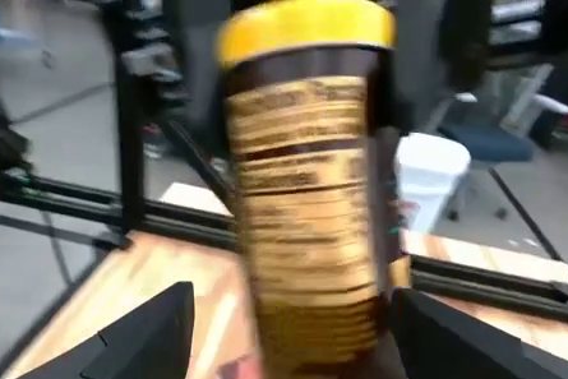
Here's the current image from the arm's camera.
Along the approach direction, how far is the yellow lid at pixel (285, 24) past the fingertips, in inches?
about 0.7 inches

In the gripper's own coordinates, how far up or down is the yellow lid at pixel (285, 24) from its approach axis, in inches?
up by 2.7 inches

